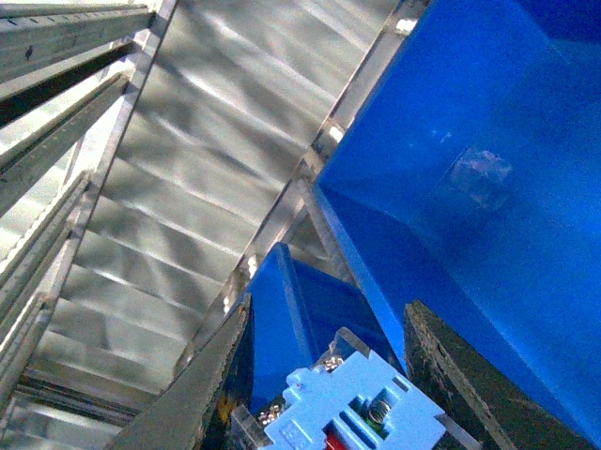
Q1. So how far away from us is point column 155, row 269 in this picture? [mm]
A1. 1136mm

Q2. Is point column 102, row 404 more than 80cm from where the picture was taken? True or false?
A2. true

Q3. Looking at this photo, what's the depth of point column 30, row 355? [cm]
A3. 101.5cm

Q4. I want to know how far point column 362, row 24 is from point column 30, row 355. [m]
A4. 1.220m

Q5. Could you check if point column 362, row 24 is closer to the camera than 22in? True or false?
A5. false

